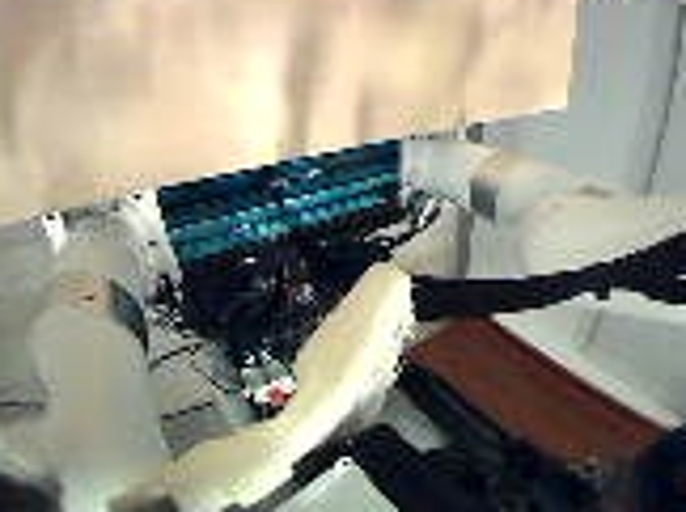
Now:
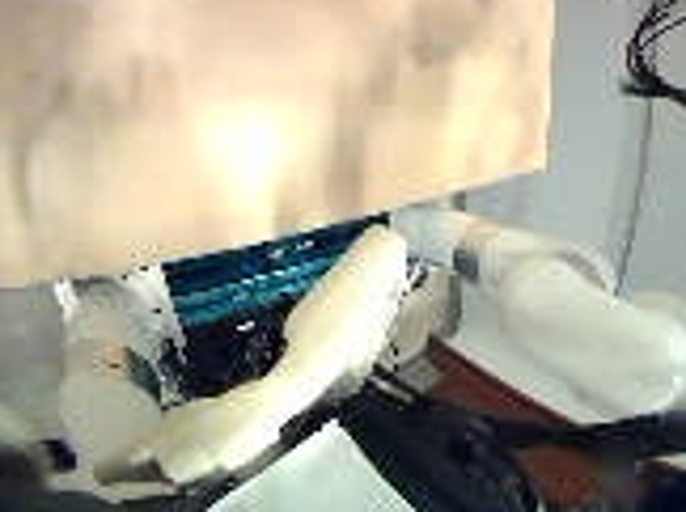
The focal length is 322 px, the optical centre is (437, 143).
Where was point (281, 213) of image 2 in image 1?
[286, 140]
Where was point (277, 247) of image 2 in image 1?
[282, 174]
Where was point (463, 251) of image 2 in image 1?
[480, 187]
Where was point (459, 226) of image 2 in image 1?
[475, 159]
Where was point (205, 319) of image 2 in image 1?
[203, 253]
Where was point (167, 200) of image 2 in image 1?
[161, 123]
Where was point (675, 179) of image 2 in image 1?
out of view
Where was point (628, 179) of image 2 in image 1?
[648, 133]
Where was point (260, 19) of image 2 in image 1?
out of view
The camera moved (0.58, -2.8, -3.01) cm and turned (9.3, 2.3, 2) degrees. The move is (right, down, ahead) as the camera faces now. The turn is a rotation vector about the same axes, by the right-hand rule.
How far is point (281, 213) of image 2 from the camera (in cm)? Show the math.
Match in image 1: (286, 140)
Lens distortion: too large to triangulate
Estimated depth ≈ 33.0 cm
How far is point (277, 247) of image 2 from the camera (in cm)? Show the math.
Match in image 1: (282, 174)
Lens distortion: too large to triangulate
Estimated depth ≈ 38.7 cm
